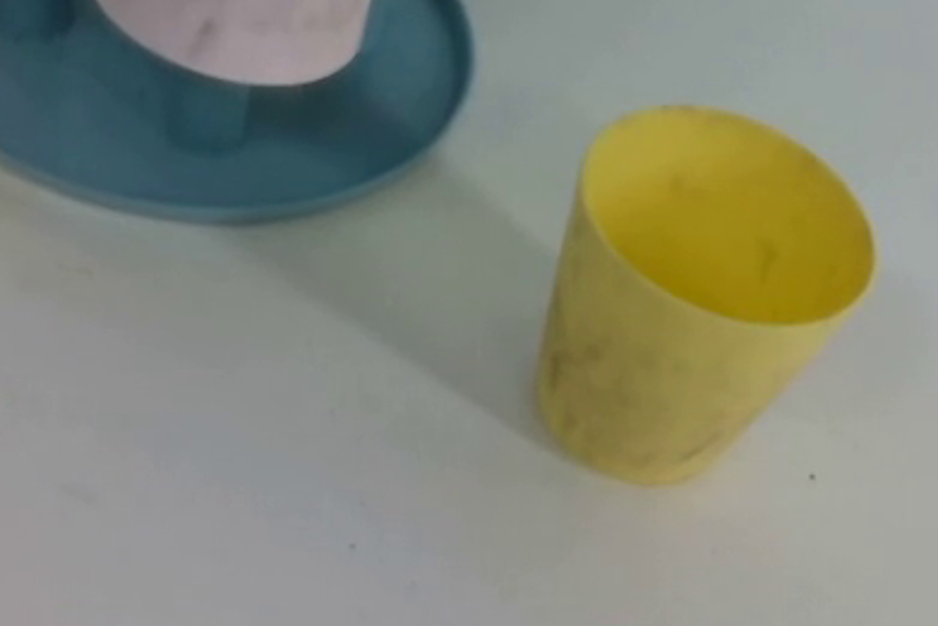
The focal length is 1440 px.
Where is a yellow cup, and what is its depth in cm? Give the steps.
Pixel: (718, 255)
Edge pixels: (664, 484), (752, 120)
Span in the image = √((752 − 664)² + (484 − 120)²) = 374 px
Actual span ≈ 10.2 cm
Depth = focal length × actual span / span in the image = 1440 × 10.2 / 374 = 39.3 cm
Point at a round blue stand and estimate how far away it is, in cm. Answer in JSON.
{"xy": [99, 121], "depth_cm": 44.4}
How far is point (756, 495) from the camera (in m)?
0.408
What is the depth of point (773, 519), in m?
0.403
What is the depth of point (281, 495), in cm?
37.0
